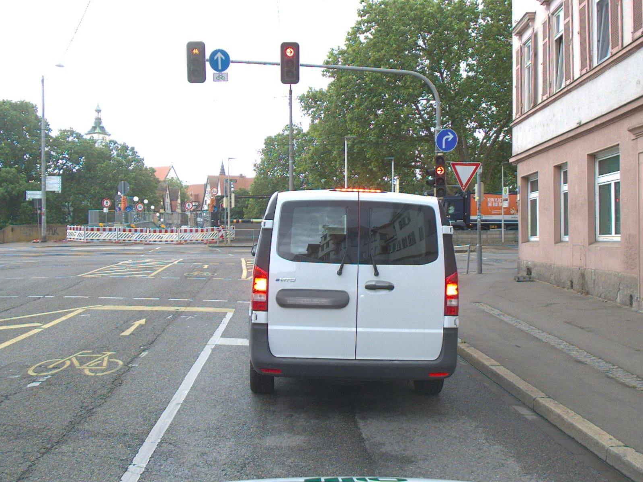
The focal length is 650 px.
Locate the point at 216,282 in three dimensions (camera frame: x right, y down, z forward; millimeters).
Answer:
(-2747, 1031, 16896)

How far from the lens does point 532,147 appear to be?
1783 cm

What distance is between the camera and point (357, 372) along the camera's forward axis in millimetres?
5320

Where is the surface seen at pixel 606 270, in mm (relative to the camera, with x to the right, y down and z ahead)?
(5798, 565, 13214)

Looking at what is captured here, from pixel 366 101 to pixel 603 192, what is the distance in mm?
31812

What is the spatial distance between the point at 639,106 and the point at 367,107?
30499 millimetres

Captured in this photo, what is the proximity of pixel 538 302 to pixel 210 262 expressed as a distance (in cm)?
1445

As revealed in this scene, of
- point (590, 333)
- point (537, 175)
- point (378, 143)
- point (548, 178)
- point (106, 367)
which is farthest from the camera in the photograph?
point (378, 143)

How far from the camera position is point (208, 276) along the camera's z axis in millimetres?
18750

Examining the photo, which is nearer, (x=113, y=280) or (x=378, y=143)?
(x=113, y=280)

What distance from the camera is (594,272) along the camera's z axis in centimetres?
1379

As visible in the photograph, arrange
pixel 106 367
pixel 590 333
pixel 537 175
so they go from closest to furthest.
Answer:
pixel 106 367 < pixel 590 333 < pixel 537 175

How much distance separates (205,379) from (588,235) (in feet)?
33.9

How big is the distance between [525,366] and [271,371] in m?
3.16

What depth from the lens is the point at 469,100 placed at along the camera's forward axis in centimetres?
4417

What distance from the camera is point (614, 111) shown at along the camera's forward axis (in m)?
12.5

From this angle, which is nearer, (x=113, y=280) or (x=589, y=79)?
(x=589, y=79)

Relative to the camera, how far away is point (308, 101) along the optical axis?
4490cm

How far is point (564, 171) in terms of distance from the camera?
53.1ft

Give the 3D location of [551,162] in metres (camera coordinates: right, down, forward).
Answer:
(5.83, -1.91, 16.47)

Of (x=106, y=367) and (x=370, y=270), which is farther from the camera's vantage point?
(x=106, y=367)

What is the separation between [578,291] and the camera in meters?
14.5

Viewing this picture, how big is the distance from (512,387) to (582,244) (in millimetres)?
9015
